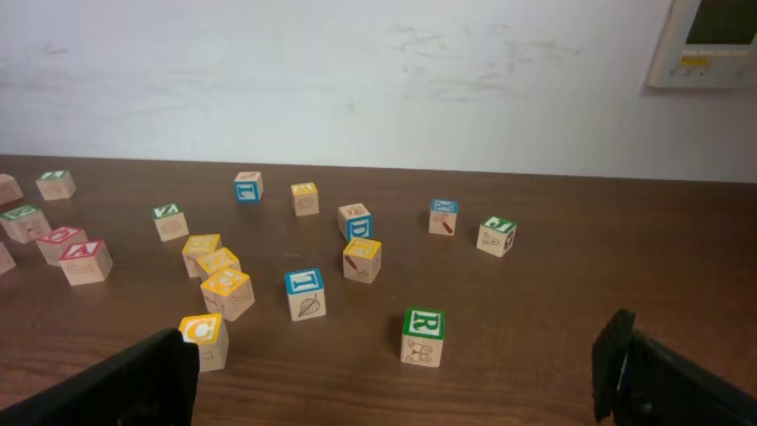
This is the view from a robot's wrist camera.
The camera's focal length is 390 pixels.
Looking down the gripper's axis, how far ahead of the tips is the block at <424, 320>? Tell me briefly.
Still 16.2 centimetres.
Left or right of the claw is the block at <424, 320>? Tell me briefly.
Right!
